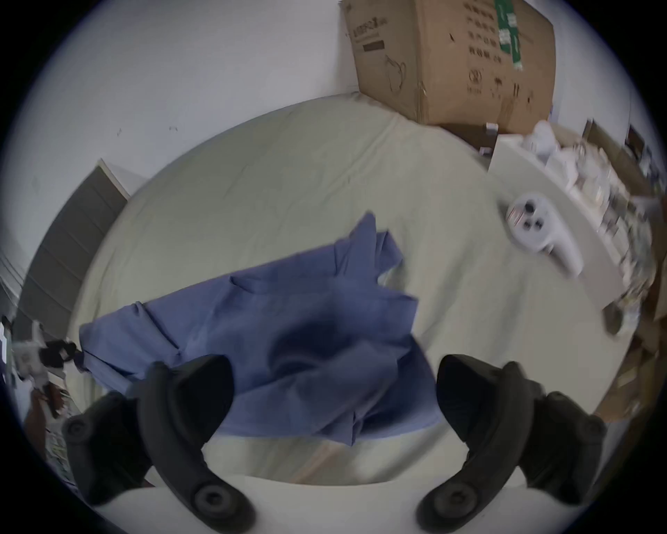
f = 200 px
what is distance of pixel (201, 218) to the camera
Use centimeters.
about 28 centimeters
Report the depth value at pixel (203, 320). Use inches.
about 8 inches
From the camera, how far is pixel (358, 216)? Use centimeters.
about 22 centimeters
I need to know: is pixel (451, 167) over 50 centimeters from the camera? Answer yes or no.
no
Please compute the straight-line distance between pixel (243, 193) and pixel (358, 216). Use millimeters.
about 204 millimeters
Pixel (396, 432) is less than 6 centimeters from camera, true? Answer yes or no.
no
